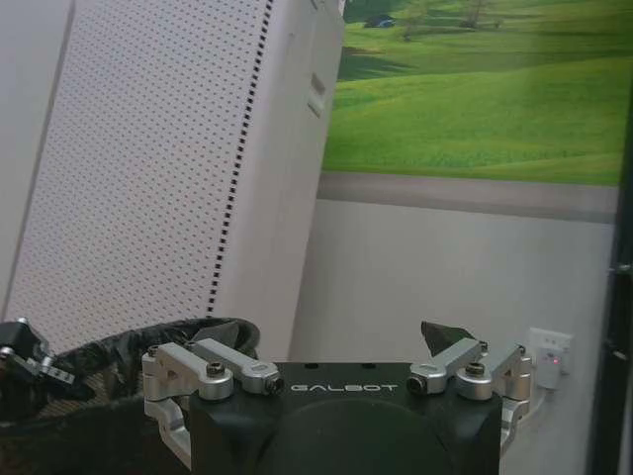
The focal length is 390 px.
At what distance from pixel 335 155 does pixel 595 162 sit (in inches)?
25.01

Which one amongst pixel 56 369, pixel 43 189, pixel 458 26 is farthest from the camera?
pixel 458 26

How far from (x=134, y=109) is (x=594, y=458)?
107.8cm

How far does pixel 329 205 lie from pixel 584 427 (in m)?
0.789

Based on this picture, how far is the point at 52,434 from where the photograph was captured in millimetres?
233

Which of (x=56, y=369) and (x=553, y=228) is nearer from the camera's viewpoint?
(x=56, y=369)

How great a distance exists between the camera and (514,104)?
95.3 cm

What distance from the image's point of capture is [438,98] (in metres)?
1.032

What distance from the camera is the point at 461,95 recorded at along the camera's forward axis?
1009 millimetres

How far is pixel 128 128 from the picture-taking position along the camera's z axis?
0.740m

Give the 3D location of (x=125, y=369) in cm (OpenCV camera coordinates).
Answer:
(-20.8, 14.2, 43.0)

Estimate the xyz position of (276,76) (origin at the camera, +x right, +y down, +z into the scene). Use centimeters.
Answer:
(-6.0, -28.1, 65.6)

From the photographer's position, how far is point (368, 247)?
1.062 meters

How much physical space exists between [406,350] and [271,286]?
446 millimetres

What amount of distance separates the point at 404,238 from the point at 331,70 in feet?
1.491

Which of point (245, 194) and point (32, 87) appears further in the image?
point (32, 87)

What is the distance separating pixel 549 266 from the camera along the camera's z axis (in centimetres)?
88.1

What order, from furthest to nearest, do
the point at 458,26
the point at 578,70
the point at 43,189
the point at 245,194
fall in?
the point at 458,26 → the point at 578,70 → the point at 43,189 → the point at 245,194

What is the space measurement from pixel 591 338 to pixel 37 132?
1340mm

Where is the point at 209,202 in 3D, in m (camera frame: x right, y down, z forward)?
(-0.170, -0.065, 0.640)

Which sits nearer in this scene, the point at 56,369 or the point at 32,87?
the point at 56,369

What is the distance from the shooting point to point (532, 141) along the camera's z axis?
0.927m

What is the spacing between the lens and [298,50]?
2.329 feet
